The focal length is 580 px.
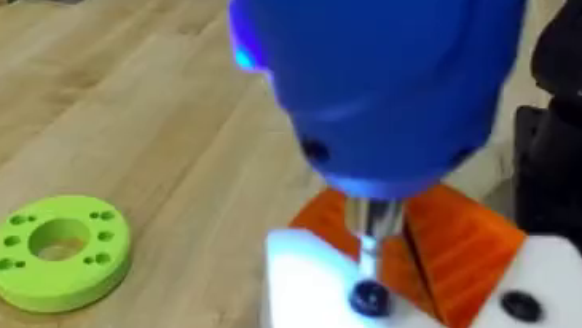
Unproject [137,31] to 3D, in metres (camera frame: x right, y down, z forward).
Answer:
(-0.171, -0.149, 0.635)

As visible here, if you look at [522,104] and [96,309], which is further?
[522,104]

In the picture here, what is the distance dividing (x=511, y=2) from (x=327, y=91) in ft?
0.094

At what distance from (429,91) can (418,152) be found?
12mm

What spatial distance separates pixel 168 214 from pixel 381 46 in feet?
1.136

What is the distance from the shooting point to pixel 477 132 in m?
0.097

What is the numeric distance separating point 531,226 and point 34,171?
369 mm

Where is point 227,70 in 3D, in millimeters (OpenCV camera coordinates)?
(-65, -94, 580)

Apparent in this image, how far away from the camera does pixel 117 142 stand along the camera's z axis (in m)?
0.471

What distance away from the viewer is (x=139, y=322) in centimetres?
33.7

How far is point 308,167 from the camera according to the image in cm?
46.8

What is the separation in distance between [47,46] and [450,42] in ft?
1.923

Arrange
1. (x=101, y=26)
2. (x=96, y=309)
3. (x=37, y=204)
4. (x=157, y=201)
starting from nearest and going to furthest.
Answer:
(x=96, y=309)
(x=37, y=204)
(x=157, y=201)
(x=101, y=26)

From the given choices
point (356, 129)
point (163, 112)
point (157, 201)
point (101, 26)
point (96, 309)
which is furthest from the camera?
point (101, 26)

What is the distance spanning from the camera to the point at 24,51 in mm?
579

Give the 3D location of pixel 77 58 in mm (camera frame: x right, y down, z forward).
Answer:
(-218, -108, 576)

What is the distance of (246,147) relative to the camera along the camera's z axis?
484 millimetres

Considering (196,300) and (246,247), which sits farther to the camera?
(246,247)

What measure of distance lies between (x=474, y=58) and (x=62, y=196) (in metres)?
0.351

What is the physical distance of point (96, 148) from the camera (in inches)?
18.22

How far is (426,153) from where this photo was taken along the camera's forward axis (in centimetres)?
9.6

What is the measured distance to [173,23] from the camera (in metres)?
0.656

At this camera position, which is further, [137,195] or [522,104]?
[522,104]
